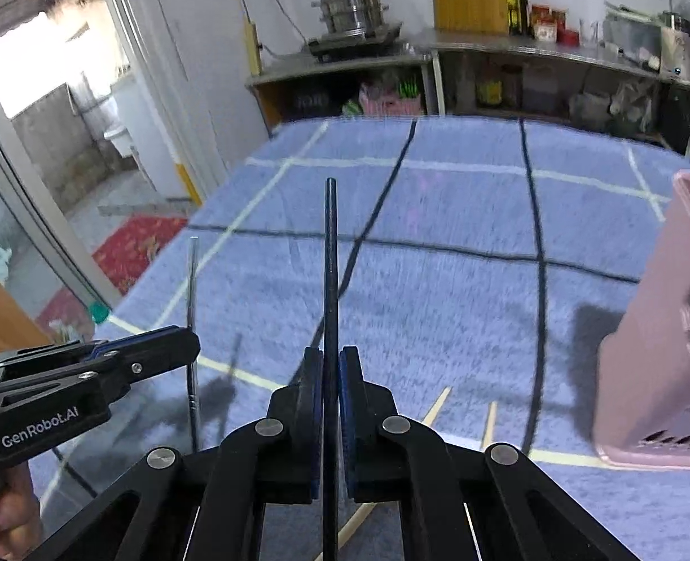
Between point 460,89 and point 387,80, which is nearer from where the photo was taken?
point 387,80

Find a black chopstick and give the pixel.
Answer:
(330, 260)

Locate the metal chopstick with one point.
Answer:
(192, 288)

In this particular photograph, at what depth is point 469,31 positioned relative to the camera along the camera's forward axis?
1.087 meters

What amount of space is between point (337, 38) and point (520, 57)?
735 millimetres

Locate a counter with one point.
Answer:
(479, 39)

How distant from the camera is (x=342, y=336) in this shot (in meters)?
0.257

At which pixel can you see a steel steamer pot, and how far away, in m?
(355, 14), 1.002 m

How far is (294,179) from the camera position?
1.431ft

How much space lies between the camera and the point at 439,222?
321mm

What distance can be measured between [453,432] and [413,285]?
0.403ft

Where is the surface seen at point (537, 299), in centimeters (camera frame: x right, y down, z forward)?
(14.7, 1.5, 23.6)

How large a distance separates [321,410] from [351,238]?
0.253m

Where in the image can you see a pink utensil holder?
(685,345)

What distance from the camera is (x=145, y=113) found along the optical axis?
1.373 m

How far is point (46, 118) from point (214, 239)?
3.545 m

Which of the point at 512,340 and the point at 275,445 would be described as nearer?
the point at 275,445

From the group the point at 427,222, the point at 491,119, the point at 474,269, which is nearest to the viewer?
the point at 474,269

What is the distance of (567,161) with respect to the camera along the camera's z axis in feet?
1.155

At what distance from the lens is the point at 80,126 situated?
8.184 feet

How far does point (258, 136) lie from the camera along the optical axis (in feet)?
4.396

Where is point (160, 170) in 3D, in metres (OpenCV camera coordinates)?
(-1.010, -0.607, 1.653)
